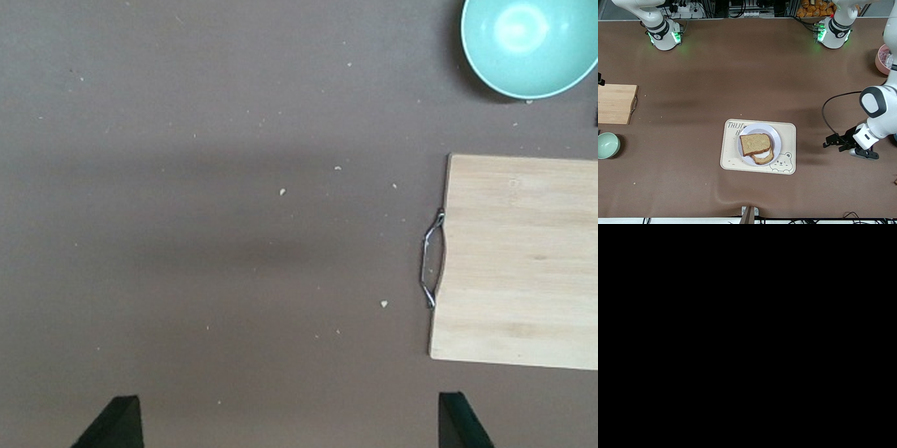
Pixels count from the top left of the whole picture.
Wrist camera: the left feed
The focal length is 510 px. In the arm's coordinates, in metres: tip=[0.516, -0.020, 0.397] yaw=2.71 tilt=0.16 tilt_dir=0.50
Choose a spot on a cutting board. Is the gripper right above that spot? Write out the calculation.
Cutting board: pixel (550, 262)
Where the gripper would land: (344, 186)
Error right in the image ≈ 0.219 m
Error up in the image ≈ -0.080 m
Image right, in the arm's axes = (cos(yaw), sin(yaw)) = (cos(2.71), sin(2.71)) = (-0.908, 0.418)
Image up, in the arm's axes = (-sin(yaw), cos(yaw)) = (-0.418, -0.908)
Move = error right × image right + error up × image up = 0.219 × (-0.908, 0.418) + (-0.080) × (-0.418, -0.908) = (-0.165, 0.164) m
New position = tip + move = (0.516, -0.020) + (-0.165, 0.164) = (0.351, 0.144) m
Length of the move = √((-0.165)² + 0.164²) = 0.233 m
Lined up (within 0.02 m)? 0.233 ≥ 0.02, so no
